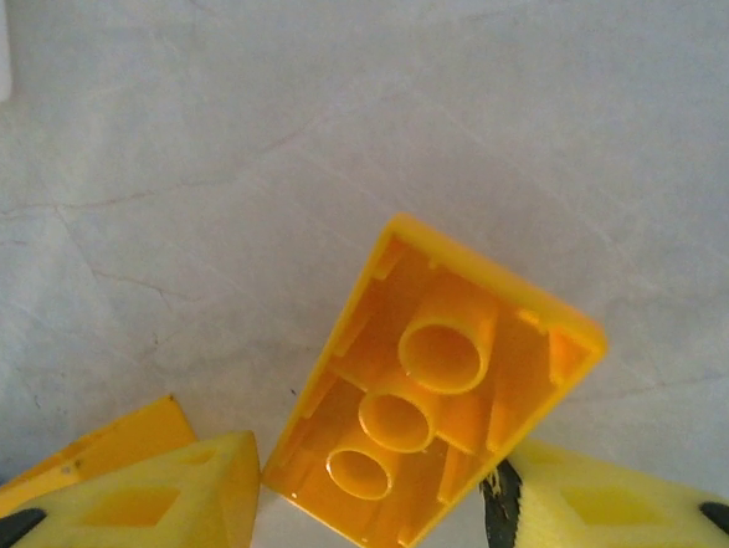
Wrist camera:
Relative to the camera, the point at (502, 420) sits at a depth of 7.4 cm.
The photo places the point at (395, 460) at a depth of 8.4 cm.
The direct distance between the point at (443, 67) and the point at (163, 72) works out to 5.9 cm.
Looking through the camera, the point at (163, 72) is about 10.3 cm away.
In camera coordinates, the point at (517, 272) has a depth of 9.6 cm.
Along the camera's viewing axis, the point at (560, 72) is 9.0 cm out.
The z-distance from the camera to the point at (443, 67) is 9.3 cm.
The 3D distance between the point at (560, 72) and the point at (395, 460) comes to 7.6 cm.
